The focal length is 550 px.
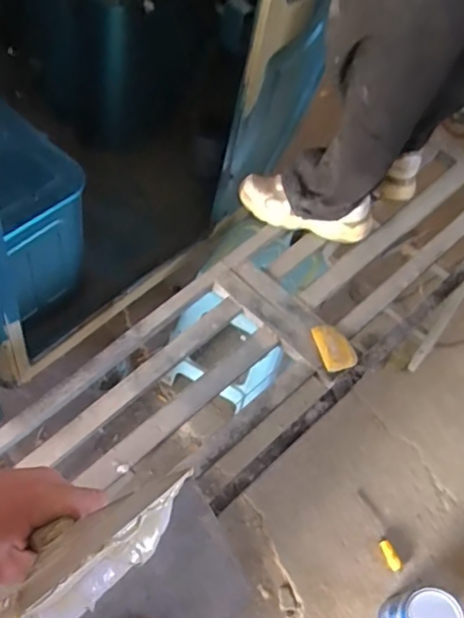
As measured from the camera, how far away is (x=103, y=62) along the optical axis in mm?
1634

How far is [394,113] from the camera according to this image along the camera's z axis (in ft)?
3.64

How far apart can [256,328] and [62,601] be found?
96.7cm

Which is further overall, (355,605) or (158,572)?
(355,605)

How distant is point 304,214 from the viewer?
4.182 feet

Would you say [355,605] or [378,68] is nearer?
[378,68]

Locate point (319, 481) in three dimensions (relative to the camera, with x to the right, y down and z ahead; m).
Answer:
(0.275, 0.562, 1.737)

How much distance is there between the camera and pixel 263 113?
1472mm

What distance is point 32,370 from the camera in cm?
127.1

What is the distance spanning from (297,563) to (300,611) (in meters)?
0.14

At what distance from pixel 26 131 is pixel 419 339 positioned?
1377 millimetres

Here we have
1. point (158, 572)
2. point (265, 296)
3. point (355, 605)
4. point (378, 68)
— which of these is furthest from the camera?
point (355, 605)

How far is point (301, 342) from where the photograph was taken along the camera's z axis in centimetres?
112.8

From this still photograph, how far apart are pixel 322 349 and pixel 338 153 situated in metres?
0.37

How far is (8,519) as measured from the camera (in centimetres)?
29.5

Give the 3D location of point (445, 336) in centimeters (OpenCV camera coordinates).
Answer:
(77.2, 14.2, 223.4)

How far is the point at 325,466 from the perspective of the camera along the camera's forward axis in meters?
1.76

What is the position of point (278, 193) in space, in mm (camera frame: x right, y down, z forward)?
(84, -226, 1301)

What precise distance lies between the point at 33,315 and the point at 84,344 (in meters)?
0.15

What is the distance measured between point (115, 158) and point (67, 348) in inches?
25.30

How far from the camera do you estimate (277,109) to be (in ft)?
4.99

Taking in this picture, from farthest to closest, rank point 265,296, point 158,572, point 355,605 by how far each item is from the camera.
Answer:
point 355,605, point 265,296, point 158,572
